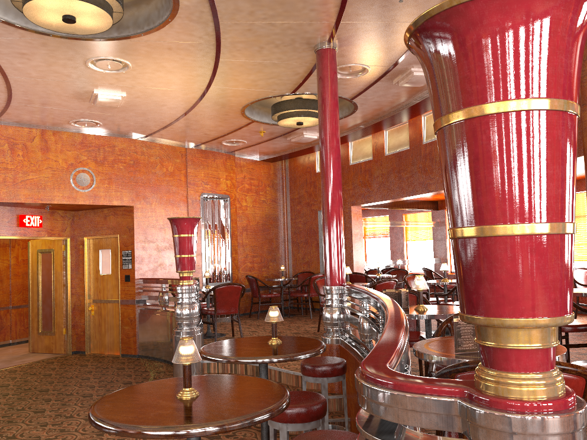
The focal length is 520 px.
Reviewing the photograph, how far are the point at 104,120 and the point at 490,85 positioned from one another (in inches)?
292

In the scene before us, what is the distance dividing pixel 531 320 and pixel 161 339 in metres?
7.61

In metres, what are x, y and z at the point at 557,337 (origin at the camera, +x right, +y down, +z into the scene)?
(0.52, 0.23, 1.02)

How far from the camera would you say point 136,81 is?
6.03 m

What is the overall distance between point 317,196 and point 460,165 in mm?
9774

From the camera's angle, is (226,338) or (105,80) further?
(226,338)

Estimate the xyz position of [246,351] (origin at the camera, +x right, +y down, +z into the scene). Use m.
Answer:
(-0.29, 0.83, 3.29)

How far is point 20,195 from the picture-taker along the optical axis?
7556mm

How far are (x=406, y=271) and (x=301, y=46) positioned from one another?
607cm

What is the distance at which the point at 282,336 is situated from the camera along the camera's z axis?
3.86m

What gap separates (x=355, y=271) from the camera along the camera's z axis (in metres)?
9.94

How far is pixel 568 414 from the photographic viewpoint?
3.12 ft

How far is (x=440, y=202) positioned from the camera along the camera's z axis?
38.3 ft

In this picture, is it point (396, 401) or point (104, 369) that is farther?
point (104, 369)

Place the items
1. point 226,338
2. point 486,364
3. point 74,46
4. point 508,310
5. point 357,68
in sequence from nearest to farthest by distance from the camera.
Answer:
point 508,310
point 486,364
point 74,46
point 357,68
point 226,338

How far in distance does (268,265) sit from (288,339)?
7.29 m

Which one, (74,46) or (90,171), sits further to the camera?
(90,171)

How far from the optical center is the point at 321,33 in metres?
4.91

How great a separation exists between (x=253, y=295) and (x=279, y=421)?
7.02 meters

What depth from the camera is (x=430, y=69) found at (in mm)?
1092

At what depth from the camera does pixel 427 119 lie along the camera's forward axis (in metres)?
8.31

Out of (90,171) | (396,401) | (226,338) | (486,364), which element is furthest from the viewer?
(90,171)

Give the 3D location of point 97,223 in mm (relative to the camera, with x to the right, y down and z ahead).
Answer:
(-3324, 61, 8875)
